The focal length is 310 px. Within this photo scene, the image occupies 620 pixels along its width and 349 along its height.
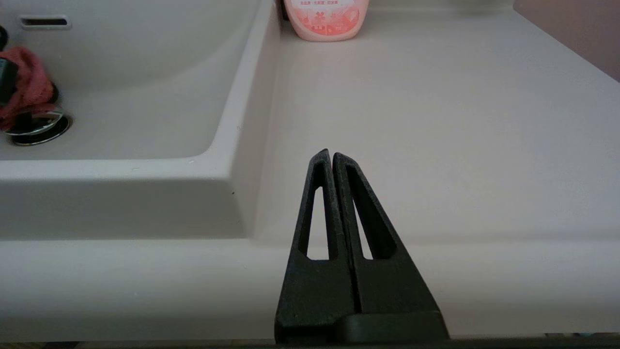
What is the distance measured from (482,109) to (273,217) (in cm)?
22.8

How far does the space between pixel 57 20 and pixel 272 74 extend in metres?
0.309

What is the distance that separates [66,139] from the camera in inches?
14.59

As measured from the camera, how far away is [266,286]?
0.178 meters

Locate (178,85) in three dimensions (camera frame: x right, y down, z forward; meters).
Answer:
(-0.179, -0.122, 0.419)

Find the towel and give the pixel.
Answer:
(26,89)

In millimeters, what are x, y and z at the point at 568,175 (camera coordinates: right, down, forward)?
(201, 0, 242)

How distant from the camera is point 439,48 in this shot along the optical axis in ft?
1.266

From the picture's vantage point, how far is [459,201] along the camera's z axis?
227 mm

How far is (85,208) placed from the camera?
17.9 cm

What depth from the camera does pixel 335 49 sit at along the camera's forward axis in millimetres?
387

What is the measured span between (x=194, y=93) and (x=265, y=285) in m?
0.301

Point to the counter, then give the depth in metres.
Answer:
(436, 107), 0.304 metres

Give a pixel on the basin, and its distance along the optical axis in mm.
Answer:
[145,97], 417 mm

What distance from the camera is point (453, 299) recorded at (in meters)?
0.175

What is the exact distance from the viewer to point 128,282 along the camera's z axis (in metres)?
0.180

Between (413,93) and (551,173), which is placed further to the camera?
(413,93)

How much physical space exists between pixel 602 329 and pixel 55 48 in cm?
62.2

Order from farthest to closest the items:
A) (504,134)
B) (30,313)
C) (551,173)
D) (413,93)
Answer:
1. (413,93)
2. (504,134)
3. (551,173)
4. (30,313)

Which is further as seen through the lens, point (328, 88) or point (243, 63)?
point (328, 88)
